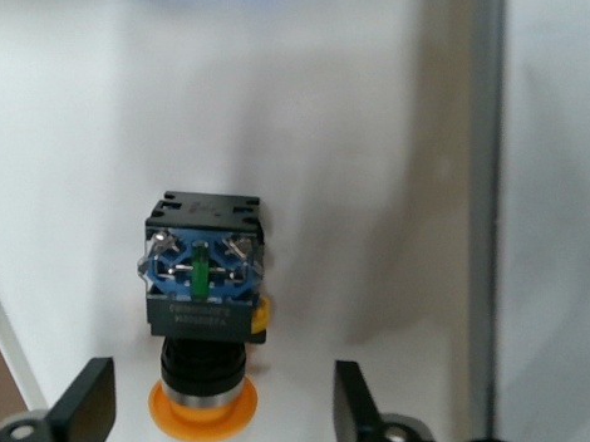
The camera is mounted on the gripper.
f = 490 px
### In three-dimensional space, how far apart are the surface at (328, 426) and the spot seen at (294, 89)? Tell me briefly.
Roughly 5.7 inches.

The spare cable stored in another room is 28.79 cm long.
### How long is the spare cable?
The spare cable is 28.79 cm long.

### Find the real distance, not the image one, between the surface at (55, 408) and the surface at (158, 180). Tell me briefly.
Straight line: 3.0 inches.

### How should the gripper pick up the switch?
Close the jaws gently on the sides of its sturdy housing, avoiding the exposed screw terminals.

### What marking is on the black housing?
There is faint raised lettering along its lower part, too blurry to read clearly.

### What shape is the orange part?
Round, like a disc

